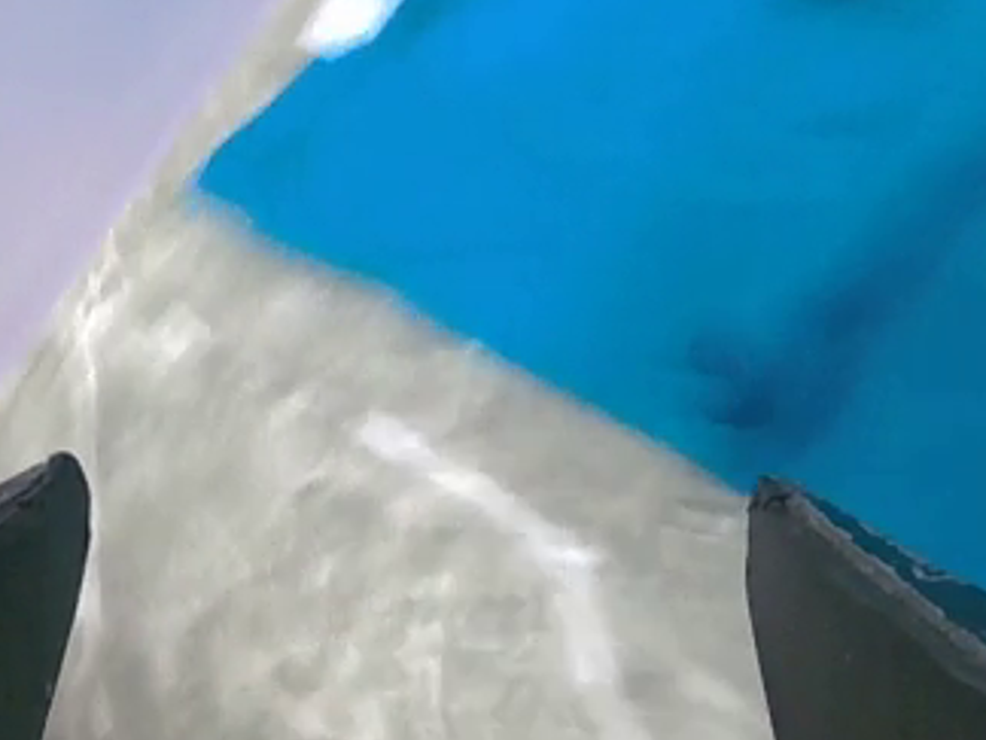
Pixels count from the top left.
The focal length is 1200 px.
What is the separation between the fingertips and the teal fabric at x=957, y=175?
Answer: 243 millimeters
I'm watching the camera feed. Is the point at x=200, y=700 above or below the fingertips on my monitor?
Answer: below
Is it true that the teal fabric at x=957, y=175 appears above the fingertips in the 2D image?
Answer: yes
